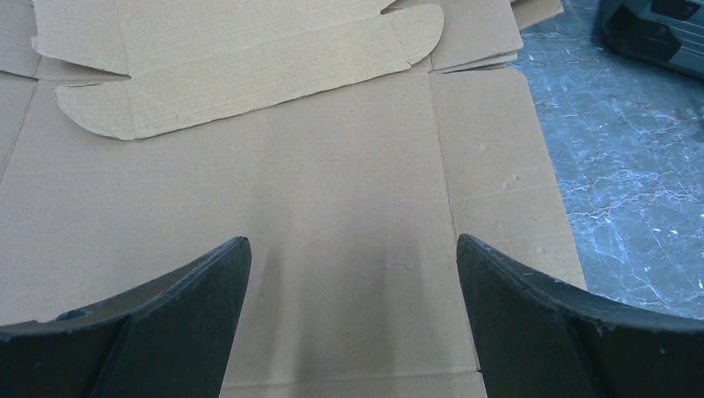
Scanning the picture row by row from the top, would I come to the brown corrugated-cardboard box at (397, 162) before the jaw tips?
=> Yes.
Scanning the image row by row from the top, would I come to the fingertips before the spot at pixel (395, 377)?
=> Yes.
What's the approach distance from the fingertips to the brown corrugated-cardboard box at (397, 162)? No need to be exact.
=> 7 cm along the approach axis.
